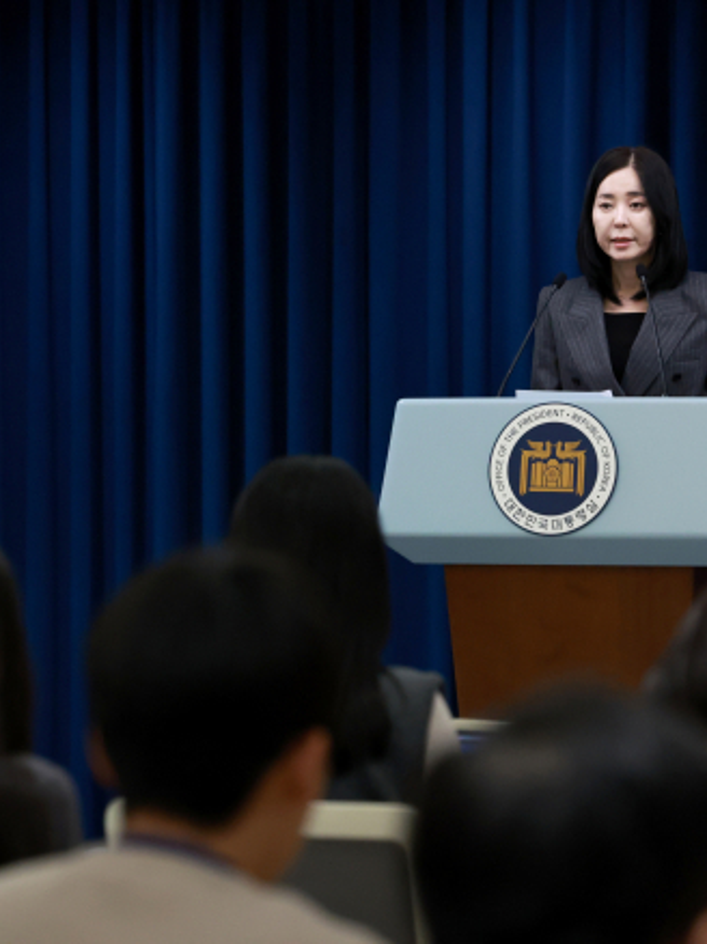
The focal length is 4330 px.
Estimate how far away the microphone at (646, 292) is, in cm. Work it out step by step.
Opposite edges: (640, 264), (664, 396)
True size parallel to the image plane ≈ 24.0 cm
Size in the image = sqrt((664 - 640)^2 + (396 - 264)^2) = 134 px
Depth = focal length * true size / size in the image = 4330 * 24.0 / 134 = 775.5 cm
